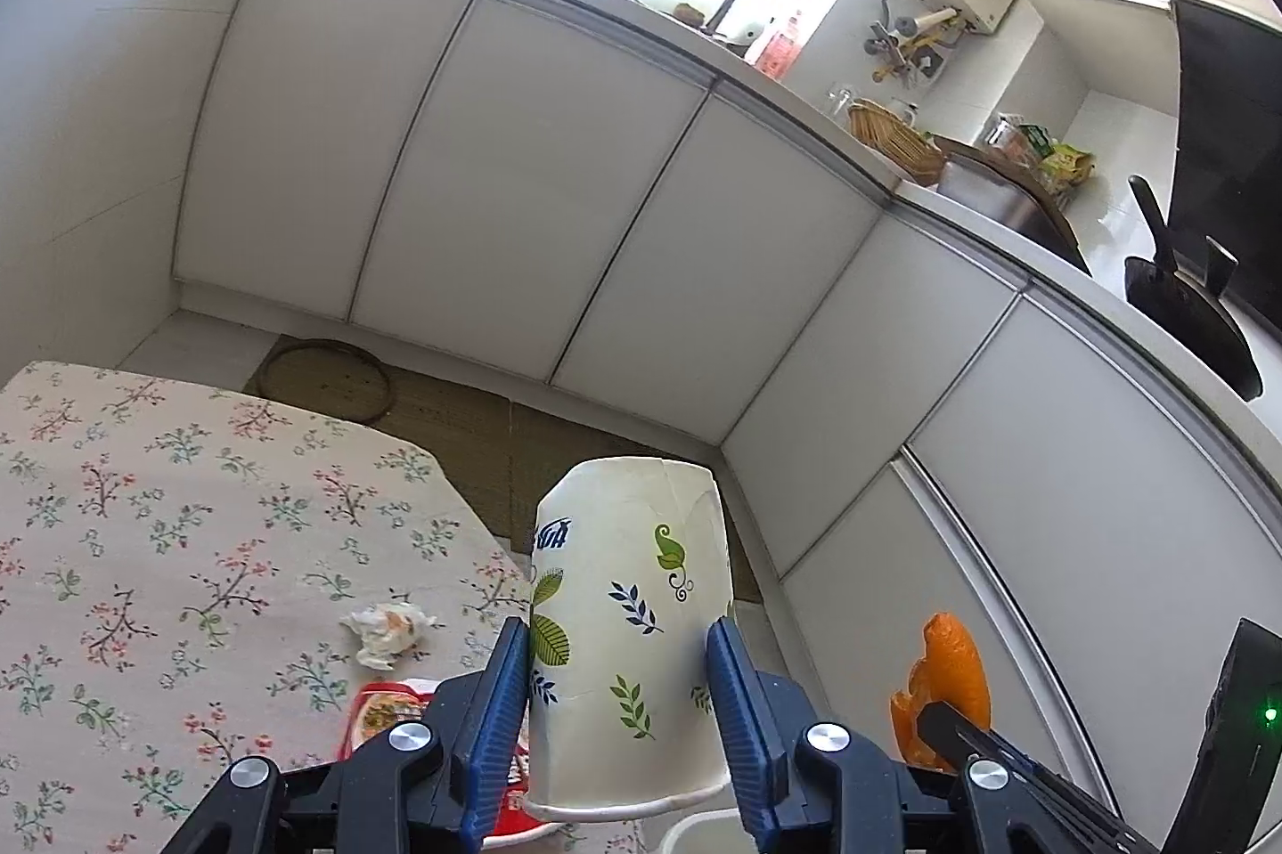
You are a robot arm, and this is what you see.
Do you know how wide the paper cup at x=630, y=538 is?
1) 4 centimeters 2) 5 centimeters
1
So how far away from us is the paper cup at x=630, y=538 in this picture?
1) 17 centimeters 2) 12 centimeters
2
